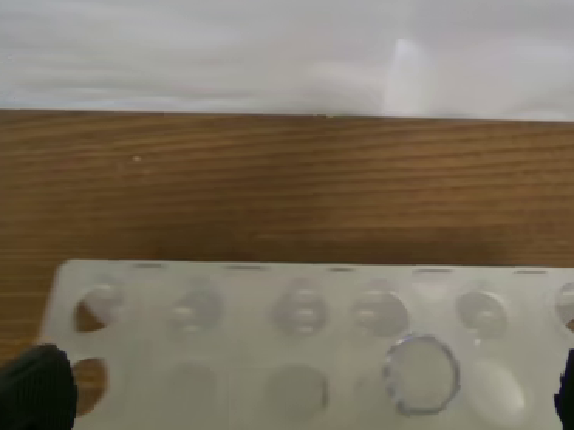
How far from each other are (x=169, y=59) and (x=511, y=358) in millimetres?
234

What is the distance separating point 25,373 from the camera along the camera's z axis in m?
0.09

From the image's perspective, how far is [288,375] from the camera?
15.2 centimetres

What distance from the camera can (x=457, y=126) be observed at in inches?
12.29

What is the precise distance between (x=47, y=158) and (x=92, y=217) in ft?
0.18

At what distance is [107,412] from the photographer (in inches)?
5.93

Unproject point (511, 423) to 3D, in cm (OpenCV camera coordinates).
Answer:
(6.6, 6.1, 14.2)

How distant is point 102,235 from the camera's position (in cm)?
27.9

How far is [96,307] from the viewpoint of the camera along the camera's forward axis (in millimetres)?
162

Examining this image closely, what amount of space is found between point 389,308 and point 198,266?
0.06m

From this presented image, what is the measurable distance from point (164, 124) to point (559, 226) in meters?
0.24

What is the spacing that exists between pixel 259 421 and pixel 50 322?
0.07m

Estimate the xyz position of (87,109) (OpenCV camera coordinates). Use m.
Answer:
(-0.125, -0.067, 0.327)

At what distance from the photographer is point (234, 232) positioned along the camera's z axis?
0.28 m

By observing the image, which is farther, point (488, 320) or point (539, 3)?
point (539, 3)

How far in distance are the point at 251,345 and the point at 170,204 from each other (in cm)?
15.1

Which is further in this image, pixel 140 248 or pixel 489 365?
pixel 140 248

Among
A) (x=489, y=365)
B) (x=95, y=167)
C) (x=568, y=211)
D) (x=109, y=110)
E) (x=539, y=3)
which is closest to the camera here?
(x=489, y=365)

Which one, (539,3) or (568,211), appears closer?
(539,3)

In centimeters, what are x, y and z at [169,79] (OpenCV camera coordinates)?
(-6.9, -8.0, 30.3)

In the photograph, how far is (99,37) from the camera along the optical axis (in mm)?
280

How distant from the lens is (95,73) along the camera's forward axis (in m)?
0.30

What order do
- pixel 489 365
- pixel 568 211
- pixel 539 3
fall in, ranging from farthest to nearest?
pixel 568 211 > pixel 539 3 > pixel 489 365
